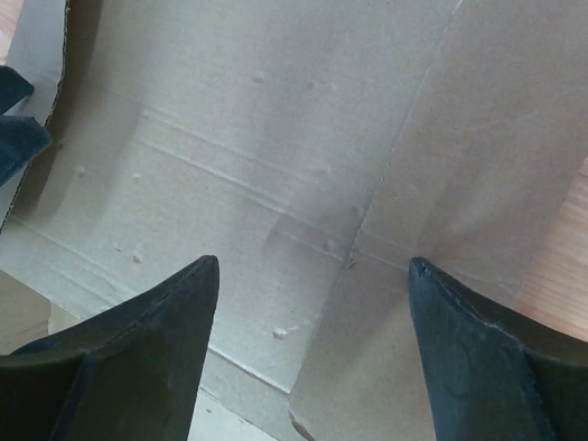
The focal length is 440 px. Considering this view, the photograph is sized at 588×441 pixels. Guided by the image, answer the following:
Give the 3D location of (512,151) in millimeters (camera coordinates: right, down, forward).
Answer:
(73, -23, 140)

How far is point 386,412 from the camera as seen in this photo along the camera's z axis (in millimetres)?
166

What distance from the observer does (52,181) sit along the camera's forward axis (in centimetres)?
22.3

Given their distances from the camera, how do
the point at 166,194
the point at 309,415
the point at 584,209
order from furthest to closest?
1. the point at 166,194
2. the point at 309,415
3. the point at 584,209

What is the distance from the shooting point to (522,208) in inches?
5.63

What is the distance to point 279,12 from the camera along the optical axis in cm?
17.1

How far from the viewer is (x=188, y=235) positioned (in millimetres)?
198

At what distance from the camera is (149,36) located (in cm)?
19.8

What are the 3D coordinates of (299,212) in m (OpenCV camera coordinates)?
(0.002, -0.003, 0.175)

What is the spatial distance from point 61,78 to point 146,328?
0.533 ft

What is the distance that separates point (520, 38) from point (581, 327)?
10.7cm

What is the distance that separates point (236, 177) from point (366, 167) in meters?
0.06

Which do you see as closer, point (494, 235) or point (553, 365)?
point (553, 365)

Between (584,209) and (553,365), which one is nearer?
(553,365)

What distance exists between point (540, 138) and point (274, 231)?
103 millimetres

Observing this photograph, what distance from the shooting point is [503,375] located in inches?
2.94

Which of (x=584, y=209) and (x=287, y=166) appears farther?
(x=287, y=166)

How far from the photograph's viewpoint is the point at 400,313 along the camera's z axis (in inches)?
6.40

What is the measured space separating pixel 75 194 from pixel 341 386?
0.16 meters

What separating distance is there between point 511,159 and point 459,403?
3.26 inches

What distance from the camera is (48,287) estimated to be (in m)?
0.23

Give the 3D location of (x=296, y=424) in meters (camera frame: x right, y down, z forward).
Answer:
(0.001, 0.083, 0.178)

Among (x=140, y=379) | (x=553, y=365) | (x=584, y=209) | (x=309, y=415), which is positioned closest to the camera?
(x=553, y=365)
